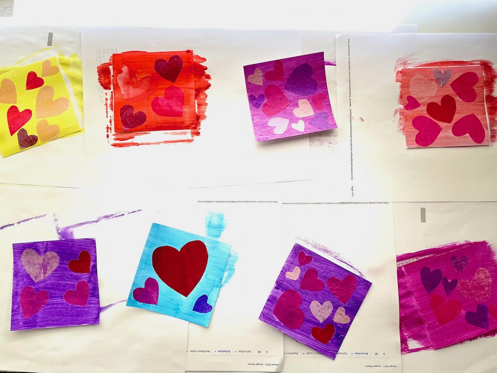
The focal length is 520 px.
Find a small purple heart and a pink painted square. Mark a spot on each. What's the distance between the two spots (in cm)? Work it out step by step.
Small purple heart: at (302, 81), depth ≈ 66.6 cm
Pink painted square: at (289, 97), depth ≈ 66.4 cm
Gap across the image ≈ 2.6 cm
Depth gap = 66.6 − 66.4 = 0.2 cm
Distance = √(gap across the image² + depth gap²) = √(2.6² + 0.2²) = 2.6 cm
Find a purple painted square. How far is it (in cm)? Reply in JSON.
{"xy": [314, 300], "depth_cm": 65.4}
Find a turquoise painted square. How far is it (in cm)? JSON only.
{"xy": [180, 274], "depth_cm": 65.4}
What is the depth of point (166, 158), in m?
0.665
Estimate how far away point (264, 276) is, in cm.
66.0
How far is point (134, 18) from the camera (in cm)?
68.4
